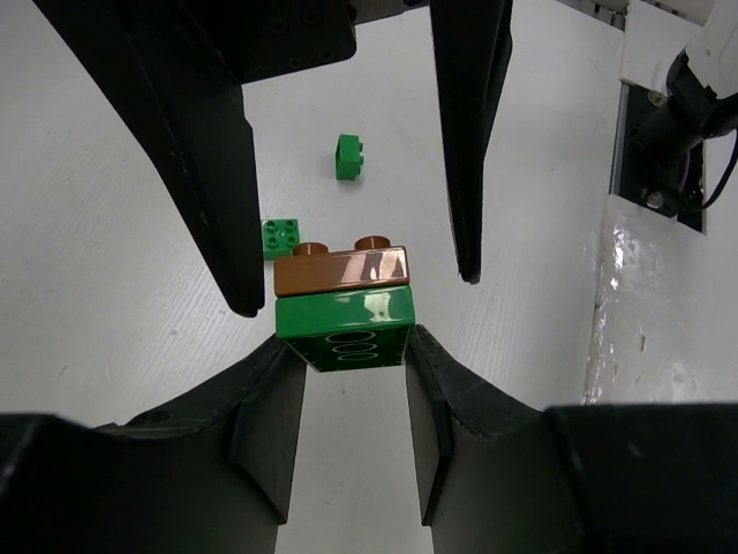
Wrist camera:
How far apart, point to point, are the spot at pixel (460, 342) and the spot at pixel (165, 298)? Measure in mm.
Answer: 263
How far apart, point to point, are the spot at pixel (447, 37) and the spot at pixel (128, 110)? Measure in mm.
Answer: 67
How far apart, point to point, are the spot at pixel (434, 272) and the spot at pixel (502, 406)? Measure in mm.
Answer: 366
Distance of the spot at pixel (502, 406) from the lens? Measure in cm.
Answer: 7.8
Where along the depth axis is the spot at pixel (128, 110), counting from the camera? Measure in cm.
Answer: 9.4
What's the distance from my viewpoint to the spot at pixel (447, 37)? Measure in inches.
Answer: 3.4
